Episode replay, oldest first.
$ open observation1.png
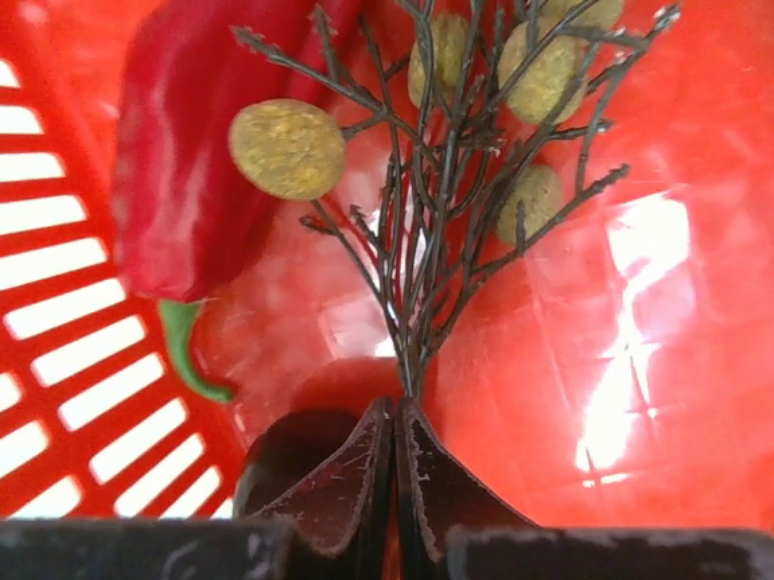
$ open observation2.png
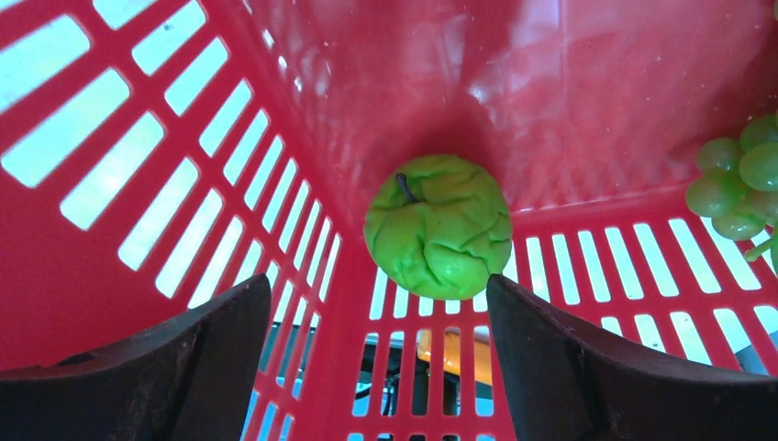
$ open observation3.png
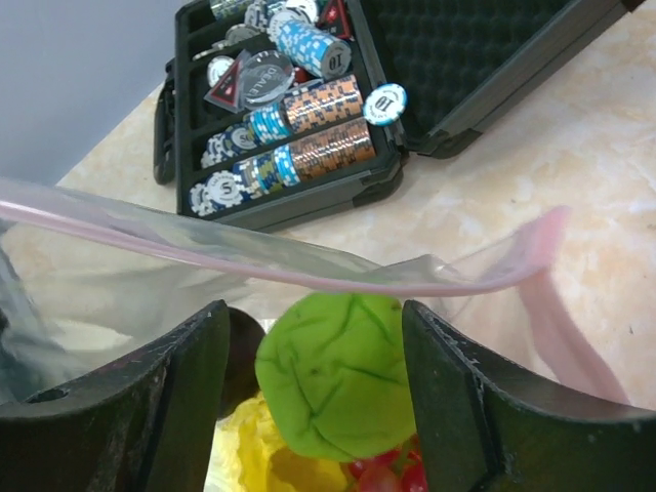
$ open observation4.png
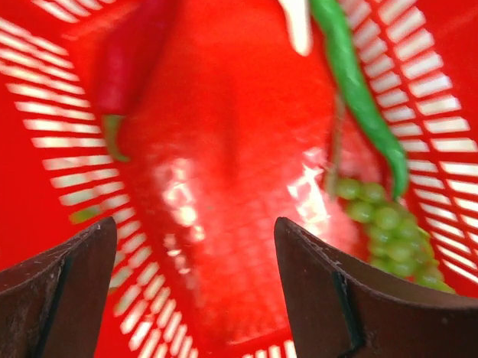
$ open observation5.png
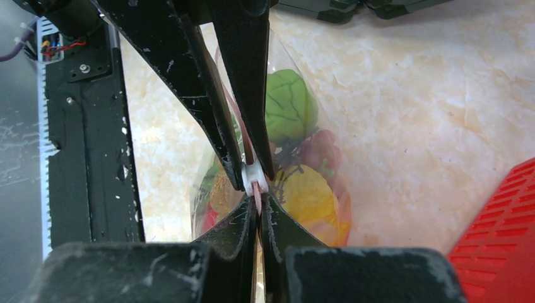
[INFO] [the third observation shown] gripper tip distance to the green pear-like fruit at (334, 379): 3 centimetres
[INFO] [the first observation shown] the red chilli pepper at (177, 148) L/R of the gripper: left
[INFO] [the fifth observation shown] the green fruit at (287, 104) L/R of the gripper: right
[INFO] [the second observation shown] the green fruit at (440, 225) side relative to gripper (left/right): right
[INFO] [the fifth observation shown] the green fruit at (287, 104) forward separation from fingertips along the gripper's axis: 12 centimetres
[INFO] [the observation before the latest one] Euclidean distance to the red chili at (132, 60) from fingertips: 22 centimetres
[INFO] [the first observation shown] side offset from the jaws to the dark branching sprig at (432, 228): right by 1 centimetre
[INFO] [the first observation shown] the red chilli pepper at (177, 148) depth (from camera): 15 centimetres
